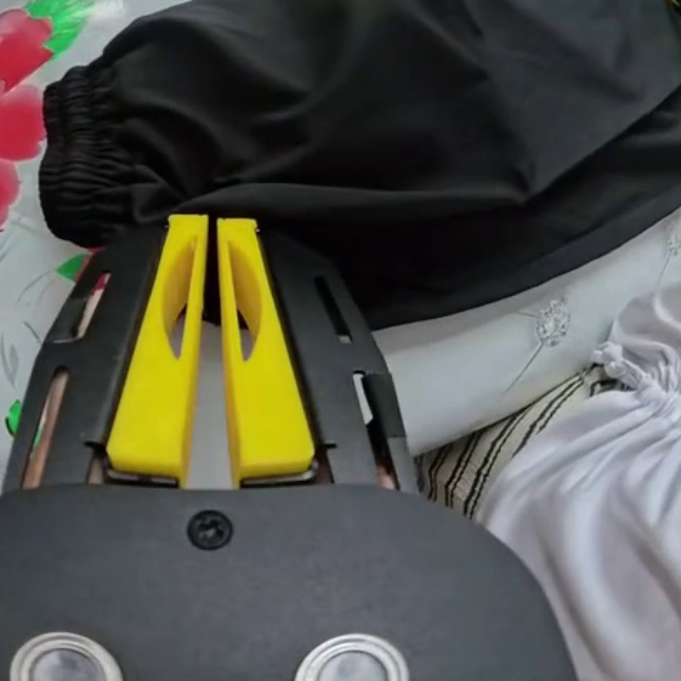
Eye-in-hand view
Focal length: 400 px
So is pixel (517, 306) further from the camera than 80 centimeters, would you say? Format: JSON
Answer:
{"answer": false}
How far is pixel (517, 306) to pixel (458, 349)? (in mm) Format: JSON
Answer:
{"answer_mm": 64}
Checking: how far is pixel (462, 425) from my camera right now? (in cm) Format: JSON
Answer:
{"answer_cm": 35}
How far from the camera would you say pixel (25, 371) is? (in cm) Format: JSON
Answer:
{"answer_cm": 25}
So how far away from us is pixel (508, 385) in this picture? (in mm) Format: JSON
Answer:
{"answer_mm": 344}
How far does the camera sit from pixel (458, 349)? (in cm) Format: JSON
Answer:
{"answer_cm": 33}
